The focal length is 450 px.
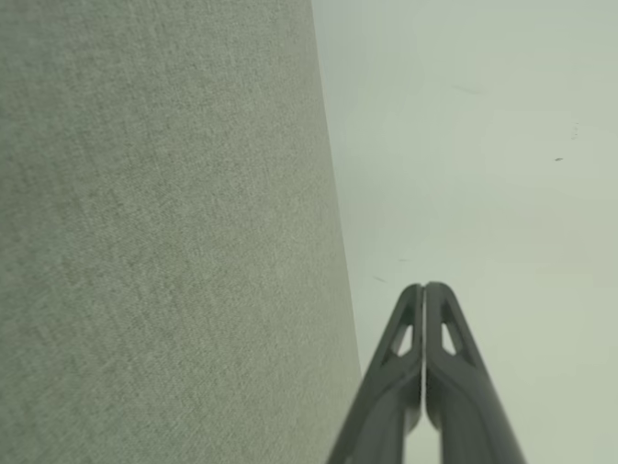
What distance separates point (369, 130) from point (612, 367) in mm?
447

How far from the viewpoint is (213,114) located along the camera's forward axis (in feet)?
0.875

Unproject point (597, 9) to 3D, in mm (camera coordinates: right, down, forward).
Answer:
(293, -234, 423)

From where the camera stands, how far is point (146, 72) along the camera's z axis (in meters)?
0.217

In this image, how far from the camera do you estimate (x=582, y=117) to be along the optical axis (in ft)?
1.465

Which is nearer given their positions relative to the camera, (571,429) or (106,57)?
(106,57)

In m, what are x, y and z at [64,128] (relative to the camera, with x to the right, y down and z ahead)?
(-0.081, -0.035, 0.177)

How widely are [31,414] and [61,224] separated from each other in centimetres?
6.3

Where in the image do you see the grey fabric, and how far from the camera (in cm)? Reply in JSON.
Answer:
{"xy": [69, 266], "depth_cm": 17.4}

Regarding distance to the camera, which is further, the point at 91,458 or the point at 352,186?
the point at 352,186

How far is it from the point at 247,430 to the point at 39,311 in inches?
6.03

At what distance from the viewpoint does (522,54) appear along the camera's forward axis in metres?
0.472

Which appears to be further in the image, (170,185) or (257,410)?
(257,410)

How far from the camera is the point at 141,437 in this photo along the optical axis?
196mm

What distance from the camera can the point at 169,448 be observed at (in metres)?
0.210

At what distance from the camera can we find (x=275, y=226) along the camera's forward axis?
1.106ft

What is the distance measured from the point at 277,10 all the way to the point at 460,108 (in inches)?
9.40

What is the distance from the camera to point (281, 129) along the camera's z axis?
370mm
